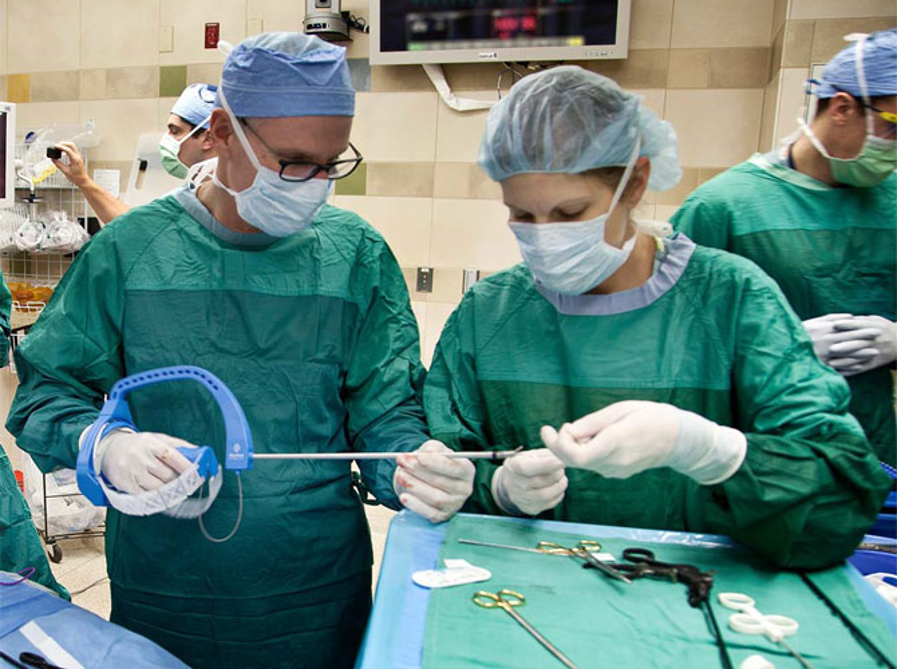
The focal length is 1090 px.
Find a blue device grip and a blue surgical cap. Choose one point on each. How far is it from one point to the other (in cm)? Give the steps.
Blue device grip: pixel (197, 454), depth ≈ 149.4 cm
Blue surgical cap: pixel (575, 127), depth ≈ 148.6 cm
Difference across the image ≈ 68.5 cm
Depth difference = 149.4 − 148.6 = 0.8 cm
Distance = √(difference across the image² + depth difference²) = √(68.5² + 0.8²) = 68.5 cm
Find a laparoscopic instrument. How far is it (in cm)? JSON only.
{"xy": [197, 454], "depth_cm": 149.4}
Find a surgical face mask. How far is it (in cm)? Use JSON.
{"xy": [575, 248], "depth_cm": 151.9}
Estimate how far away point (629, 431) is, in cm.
134.7
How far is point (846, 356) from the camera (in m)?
1.801
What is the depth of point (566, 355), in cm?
156.1
